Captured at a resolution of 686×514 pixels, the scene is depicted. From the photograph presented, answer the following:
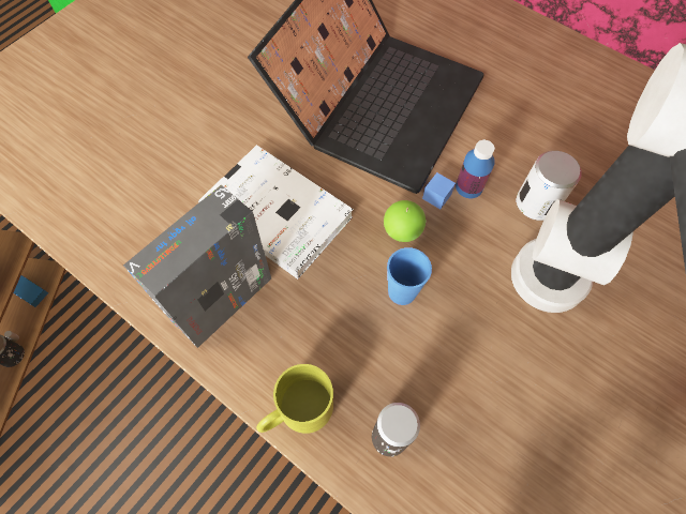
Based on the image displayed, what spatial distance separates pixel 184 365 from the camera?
2.702 ft

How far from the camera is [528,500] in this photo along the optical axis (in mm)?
746

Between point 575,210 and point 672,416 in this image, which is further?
point 672,416

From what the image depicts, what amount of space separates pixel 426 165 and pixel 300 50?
0.30m

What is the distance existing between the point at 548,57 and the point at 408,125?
0.36 metres

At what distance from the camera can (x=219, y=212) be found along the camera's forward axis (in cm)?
68.8

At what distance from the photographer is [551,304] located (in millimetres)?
839

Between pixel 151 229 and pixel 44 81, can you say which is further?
pixel 44 81

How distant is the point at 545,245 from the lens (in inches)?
29.29

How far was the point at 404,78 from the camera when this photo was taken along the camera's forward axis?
41.92 inches

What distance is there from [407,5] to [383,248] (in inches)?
23.70

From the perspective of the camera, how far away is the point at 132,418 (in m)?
1.58

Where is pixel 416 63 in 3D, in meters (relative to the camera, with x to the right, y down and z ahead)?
(0.149, -0.392, 1.083)

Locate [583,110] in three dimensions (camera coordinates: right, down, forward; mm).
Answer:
(472, -287, 1050)

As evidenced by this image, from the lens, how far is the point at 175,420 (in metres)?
1.58

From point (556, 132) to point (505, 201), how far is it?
19.7cm

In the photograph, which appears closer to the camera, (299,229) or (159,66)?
(299,229)
